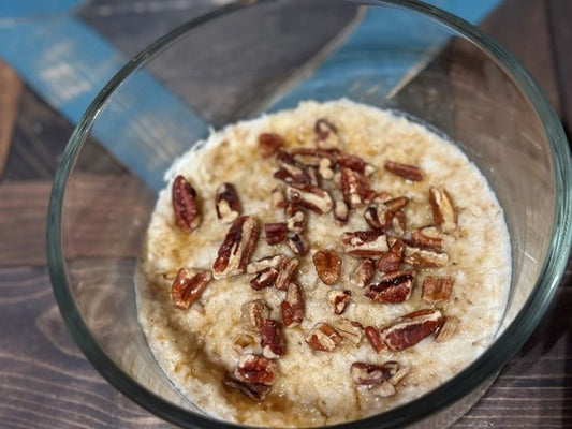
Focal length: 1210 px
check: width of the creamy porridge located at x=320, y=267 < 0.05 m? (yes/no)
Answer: no
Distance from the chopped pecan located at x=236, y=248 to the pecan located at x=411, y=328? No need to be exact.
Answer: 0.06 m
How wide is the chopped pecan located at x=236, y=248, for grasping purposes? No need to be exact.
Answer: 0.01 m
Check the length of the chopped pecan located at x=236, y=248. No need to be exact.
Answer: 0.02 m
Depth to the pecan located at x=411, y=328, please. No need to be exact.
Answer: 0.34 m
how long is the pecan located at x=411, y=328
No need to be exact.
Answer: 0.02 m
